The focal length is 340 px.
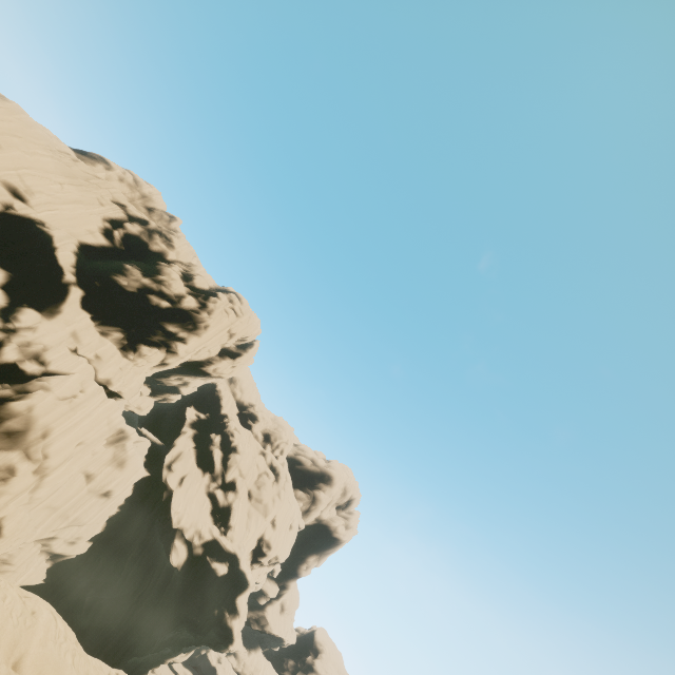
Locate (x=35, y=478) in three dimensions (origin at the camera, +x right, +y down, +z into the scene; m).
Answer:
(-23.96, 11.17, 26.77)

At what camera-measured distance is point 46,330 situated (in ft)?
94.0

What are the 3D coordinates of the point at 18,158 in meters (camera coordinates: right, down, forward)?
(-31.14, -17.45, 32.94)

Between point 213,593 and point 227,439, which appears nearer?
point 213,593

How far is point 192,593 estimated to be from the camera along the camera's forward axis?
3641cm

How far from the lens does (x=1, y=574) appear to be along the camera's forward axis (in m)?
27.2

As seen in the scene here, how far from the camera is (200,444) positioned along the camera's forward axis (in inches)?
2018

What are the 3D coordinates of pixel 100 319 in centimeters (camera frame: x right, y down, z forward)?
(-2392, -186, 3409)

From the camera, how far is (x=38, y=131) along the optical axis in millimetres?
36125

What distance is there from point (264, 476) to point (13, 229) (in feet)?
143

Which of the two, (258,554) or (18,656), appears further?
(258,554)

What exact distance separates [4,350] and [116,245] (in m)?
19.2

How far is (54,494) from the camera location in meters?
29.6

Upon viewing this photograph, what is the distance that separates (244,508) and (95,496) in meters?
19.4

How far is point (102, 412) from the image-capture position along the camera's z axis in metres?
30.9

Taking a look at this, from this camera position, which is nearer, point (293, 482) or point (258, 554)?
point (258, 554)

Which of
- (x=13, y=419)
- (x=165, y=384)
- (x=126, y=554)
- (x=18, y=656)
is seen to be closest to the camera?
(x=18, y=656)

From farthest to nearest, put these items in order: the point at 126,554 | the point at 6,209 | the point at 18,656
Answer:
1. the point at 126,554
2. the point at 6,209
3. the point at 18,656

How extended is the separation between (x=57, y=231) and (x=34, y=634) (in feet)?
119

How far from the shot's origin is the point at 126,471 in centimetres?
3488

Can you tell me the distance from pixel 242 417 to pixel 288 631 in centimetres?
5669

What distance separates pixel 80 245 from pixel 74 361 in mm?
14653

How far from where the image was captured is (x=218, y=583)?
121 ft
